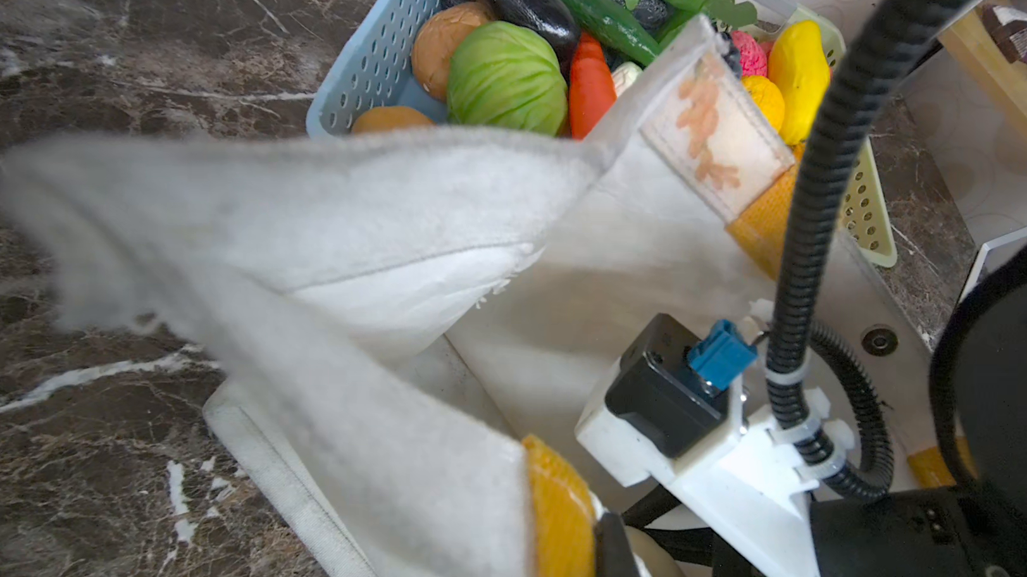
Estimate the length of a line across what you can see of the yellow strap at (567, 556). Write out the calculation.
Physical size ≈ 1.0 cm
Edges: (536, 558), (593, 555)
Size in pixels = √((593 − 536)² + (558 − 555)²) = 57 px
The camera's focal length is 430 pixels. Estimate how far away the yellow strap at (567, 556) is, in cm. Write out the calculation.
Distance = focal length × physical size / size in pixels = 430 × 1.0 / 57 = 7.5 cm
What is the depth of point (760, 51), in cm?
44.3
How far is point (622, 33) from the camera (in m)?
0.341
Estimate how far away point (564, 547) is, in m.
0.076
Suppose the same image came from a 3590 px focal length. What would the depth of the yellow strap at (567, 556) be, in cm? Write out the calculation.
Distance = focal length × physical size / size in pixels = 3590 × 1.0 / 57 = 63.0 cm
